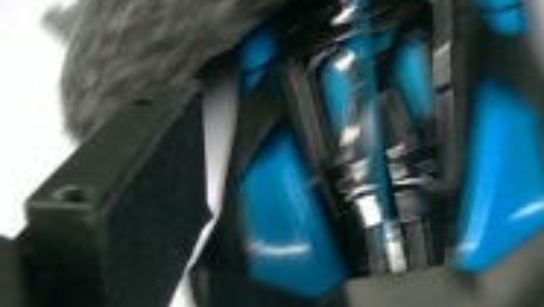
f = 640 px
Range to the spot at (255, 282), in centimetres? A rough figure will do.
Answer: About 10 centimetres.
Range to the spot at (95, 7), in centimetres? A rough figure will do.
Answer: About 14 centimetres.
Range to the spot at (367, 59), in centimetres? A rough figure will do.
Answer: About 11 centimetres.
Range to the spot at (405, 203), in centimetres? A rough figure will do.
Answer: About 9 centimetres.
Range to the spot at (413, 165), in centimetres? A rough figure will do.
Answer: About 10 centimetres.
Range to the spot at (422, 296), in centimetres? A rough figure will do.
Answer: About 10 centimetres.
